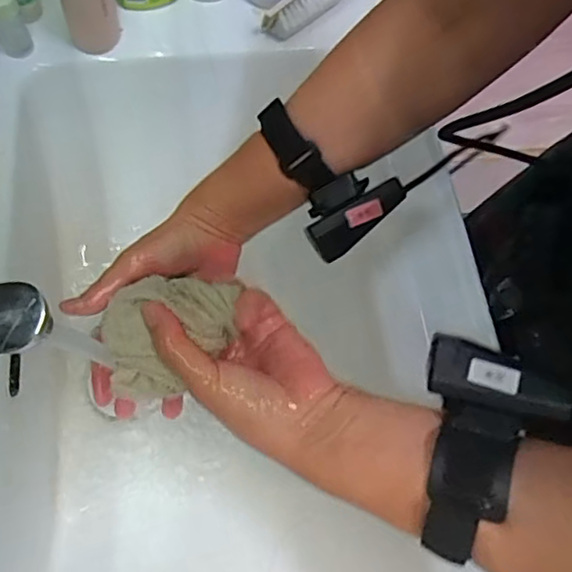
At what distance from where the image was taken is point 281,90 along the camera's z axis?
0.576 meters

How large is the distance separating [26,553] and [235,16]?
515 millimetres

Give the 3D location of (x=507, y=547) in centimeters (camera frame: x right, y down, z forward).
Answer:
(10.0, 11.9, 30.9)

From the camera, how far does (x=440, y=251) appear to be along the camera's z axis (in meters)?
0.480

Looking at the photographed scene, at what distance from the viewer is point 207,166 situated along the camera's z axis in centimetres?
60.5

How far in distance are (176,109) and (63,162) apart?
0.124m

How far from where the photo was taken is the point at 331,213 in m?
0.396

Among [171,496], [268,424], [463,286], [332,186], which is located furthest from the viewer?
[171,496]

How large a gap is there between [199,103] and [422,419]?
0.369 metres

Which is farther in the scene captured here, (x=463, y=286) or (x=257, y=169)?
(x=463, y=286)

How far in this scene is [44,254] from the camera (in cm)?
57.9

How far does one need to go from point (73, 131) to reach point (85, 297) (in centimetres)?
22.4

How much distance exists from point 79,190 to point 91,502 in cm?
29.3

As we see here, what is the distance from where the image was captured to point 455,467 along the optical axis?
0.324 m

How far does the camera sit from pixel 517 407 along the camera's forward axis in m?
0.331

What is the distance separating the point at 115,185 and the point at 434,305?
32.7cm

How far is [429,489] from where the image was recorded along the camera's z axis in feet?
1.054

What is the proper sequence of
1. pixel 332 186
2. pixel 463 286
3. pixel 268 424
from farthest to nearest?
pixel 463 286 > pixel 332 186 > pixel 268 424

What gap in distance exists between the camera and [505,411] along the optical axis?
332 millimetres

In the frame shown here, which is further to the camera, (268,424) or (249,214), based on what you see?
(249,214)

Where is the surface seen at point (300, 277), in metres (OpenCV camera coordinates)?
(0.009, -0.010, 0.500)

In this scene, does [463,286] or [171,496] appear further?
[171,496]

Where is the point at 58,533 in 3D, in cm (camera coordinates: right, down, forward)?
(-19.7, 20.9, 50.9)
